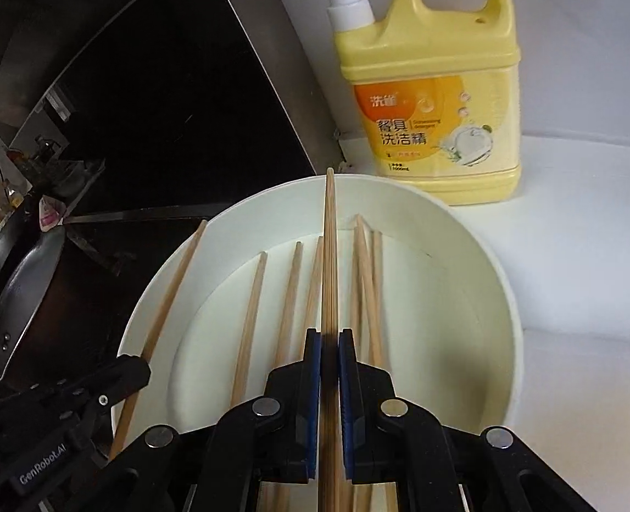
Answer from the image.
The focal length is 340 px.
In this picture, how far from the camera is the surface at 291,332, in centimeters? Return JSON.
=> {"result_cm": 26.2}
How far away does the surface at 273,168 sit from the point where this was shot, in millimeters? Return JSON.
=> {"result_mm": 358}
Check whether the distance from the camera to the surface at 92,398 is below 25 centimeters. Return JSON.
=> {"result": true}
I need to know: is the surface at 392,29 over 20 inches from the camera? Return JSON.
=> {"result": false}
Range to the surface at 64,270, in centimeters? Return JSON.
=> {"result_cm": 25.0}
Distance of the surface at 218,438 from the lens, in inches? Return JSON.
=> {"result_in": 2.5}
